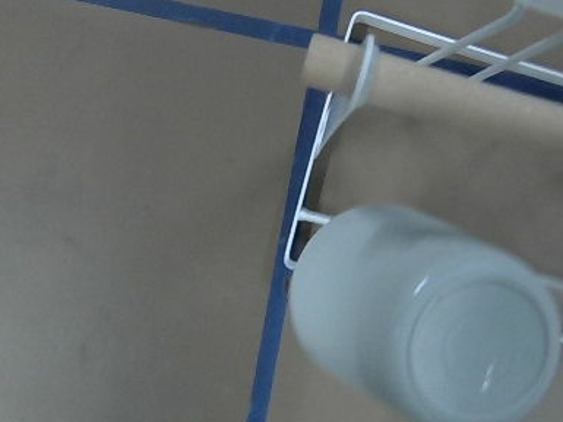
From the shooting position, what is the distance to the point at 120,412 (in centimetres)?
34.7

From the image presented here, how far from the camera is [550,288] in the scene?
1.137ft

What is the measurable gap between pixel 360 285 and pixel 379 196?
130 mm

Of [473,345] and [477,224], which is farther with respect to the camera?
[477,224]

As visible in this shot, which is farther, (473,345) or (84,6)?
(84,6)

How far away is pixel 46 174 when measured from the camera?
34.9 centimetres

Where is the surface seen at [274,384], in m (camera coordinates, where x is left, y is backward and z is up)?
(0.004, -0.347, -0.090)

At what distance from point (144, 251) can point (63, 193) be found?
0.05 meters

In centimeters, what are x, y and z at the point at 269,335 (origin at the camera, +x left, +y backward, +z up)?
(0.6, -34.7, -6.4)

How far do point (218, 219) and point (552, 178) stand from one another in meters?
0.17

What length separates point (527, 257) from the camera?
0.35 m

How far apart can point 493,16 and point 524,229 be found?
110mm

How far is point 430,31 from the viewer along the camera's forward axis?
0.35 metres

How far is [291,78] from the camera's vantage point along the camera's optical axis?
1.146 ft

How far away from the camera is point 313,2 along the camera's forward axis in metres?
0.35

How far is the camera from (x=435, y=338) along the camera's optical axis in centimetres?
19.0

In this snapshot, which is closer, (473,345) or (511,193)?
(473,345)

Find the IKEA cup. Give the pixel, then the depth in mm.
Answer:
(430,320), 190 mm
